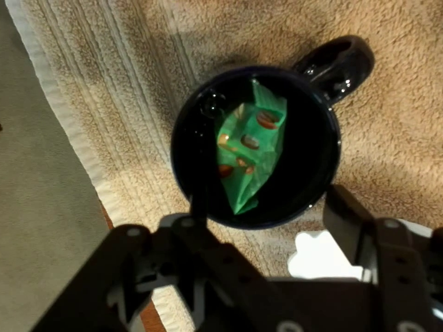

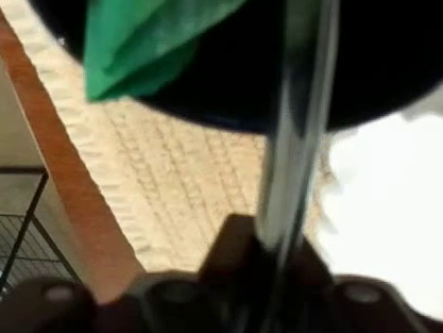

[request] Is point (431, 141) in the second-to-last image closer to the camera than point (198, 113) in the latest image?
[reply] No.
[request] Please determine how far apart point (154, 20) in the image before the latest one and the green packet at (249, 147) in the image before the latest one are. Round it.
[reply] 12 centimetres.
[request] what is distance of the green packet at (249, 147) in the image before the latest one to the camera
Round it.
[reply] 18 centimetres.
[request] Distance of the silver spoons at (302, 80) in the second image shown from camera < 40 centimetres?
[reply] Yes.
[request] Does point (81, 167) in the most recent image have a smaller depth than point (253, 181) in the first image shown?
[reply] No.
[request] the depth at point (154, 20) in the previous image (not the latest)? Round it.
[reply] 23 centimetres.
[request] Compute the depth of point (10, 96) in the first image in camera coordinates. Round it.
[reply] 100 centimetres.
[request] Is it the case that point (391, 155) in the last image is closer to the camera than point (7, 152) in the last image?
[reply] Yes.
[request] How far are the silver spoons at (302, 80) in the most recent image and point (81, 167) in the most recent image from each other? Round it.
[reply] 23 centimetres.
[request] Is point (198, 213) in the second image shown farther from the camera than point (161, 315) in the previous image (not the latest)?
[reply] Yes.
